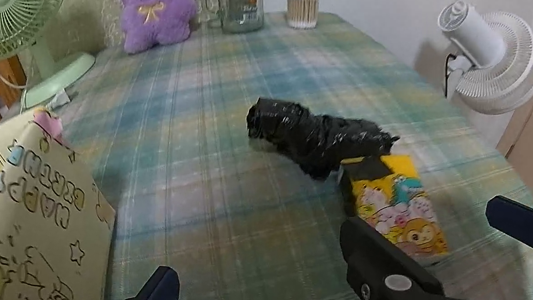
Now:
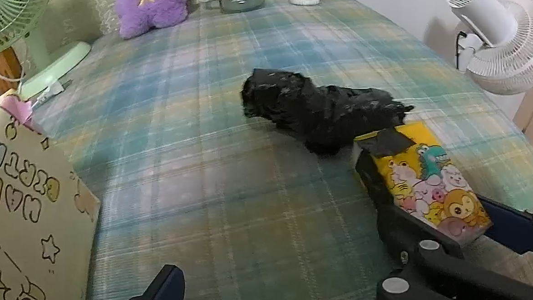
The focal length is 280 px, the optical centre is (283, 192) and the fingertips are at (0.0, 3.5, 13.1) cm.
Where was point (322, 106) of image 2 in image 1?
[317, 134]
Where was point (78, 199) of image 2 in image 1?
[99, 209]
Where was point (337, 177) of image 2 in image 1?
[329, 195]
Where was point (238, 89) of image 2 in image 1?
[241, 113]
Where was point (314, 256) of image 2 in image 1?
[310, 263]
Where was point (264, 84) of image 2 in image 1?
[267, 112]
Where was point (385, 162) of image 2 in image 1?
[360, 185]
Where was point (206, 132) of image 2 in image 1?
[213, 152]
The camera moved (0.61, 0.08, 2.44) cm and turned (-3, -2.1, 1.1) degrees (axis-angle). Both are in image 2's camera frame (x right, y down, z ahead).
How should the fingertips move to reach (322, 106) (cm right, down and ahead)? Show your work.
Match in image 1: (317, 134)
Lens distortion: too large to triangulate
Depth ≈ 15.7 cm
Right of the camera ≈ 2.3 cm
Down from the camera ≈ -5.0 cm
Offset = (right, down, depth) - fingertips = (2.3, -5.0, 15.7) - (0.0, 3.5, 13.1) = (2.3, -8.5, 2.6) cm
Is that point where the fingertips would close? no
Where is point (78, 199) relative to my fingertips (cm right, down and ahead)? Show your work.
Match in image 1: (99, 209)
Lens distortion: too large to triangulate
Depth ≈ 12.8 cm
Right of the camera ≈ -11.7 cm
Down from the camera ≈ 0.4 cm
Offset = (right, down, depth) - fingertips = (-11.7, 0.4, 12.8) - (0.0, 3.5, 13.1) = (-11.7, -3.1, -0.3) cm
Is that point where the fingertips would close? no
